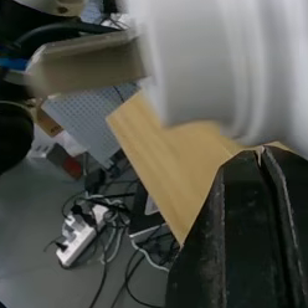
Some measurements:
Input: between point (x=27, y=124) and point (x=143, y=122) which is further from camera
Output: Point (x=143, y=122).
Input: How far away from the viewer does point (x=262, y=218) sit? Use m.
Output: 0.07 m.
Input: From where this photo was taken, how far away is point (x=287, y=158)? Use m.
Output: 0.07 m.
Input: What's the distance to point (x=169, y=291) from the camera position? Use m.
Output: 0.07 m.
Input: distance camera point (x=268, y=150)
Use m.
Output: 0.07 m.
